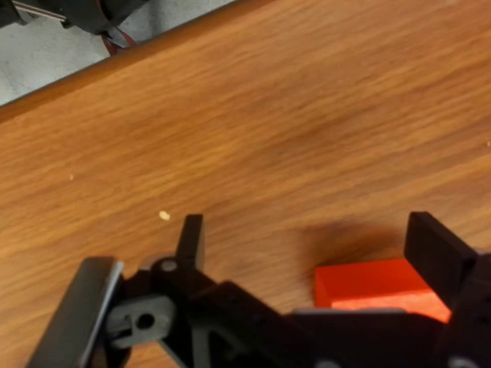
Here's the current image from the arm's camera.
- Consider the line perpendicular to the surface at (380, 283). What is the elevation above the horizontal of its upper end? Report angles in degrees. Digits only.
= 1
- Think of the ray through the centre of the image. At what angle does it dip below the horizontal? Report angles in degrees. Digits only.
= 70
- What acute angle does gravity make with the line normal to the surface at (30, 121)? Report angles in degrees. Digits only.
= 0
